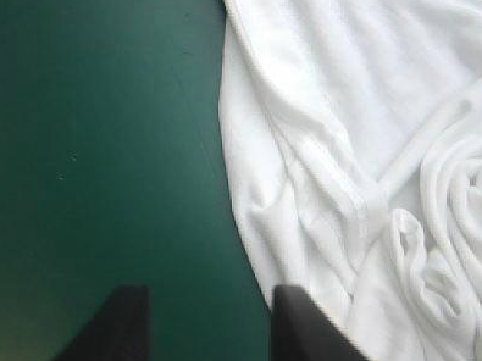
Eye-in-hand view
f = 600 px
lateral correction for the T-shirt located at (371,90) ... Right
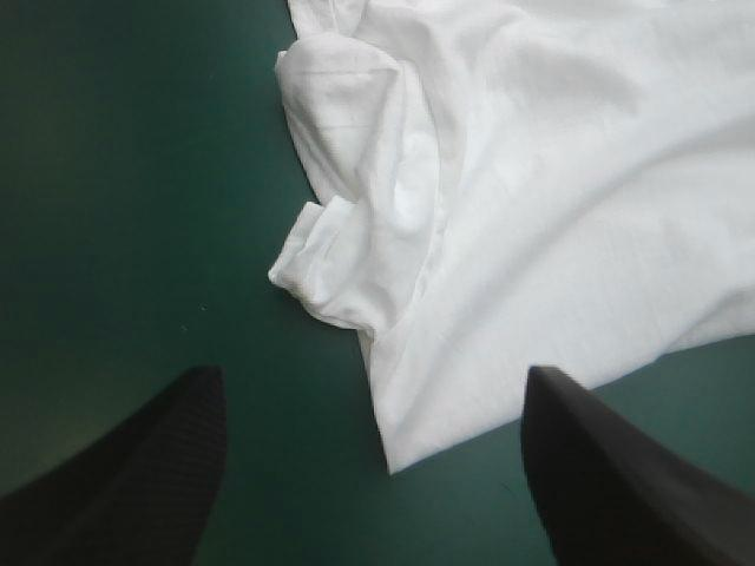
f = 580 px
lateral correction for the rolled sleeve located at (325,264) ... Left
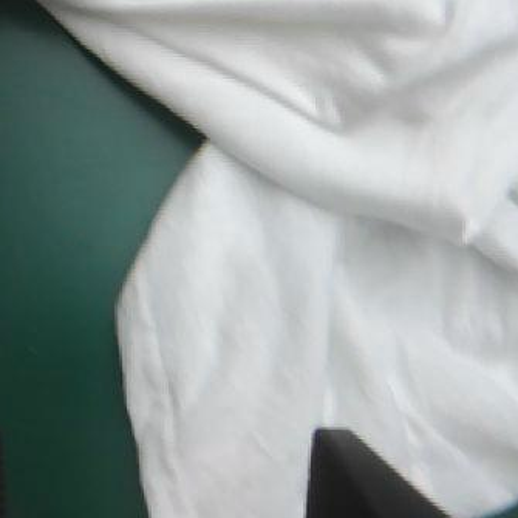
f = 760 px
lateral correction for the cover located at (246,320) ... Right
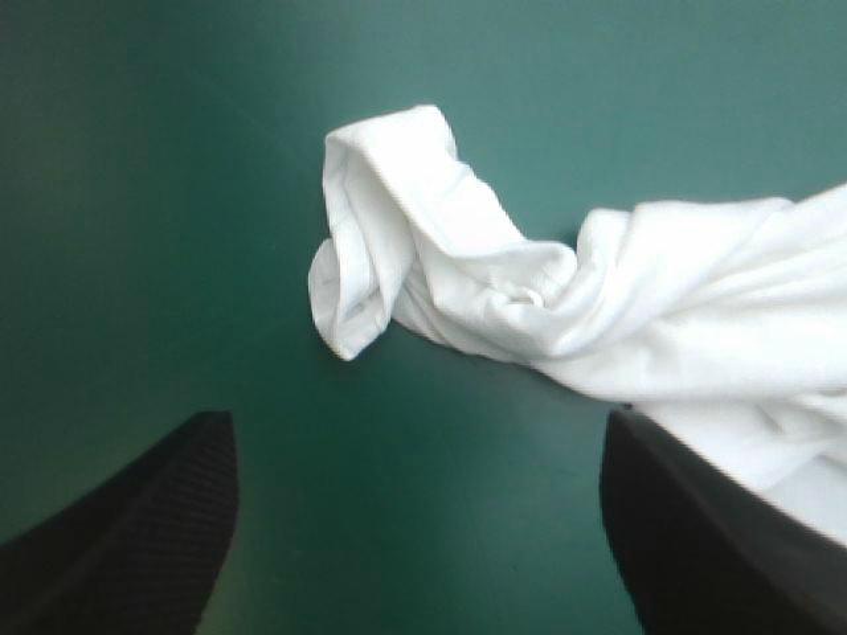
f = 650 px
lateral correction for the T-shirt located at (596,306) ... Right
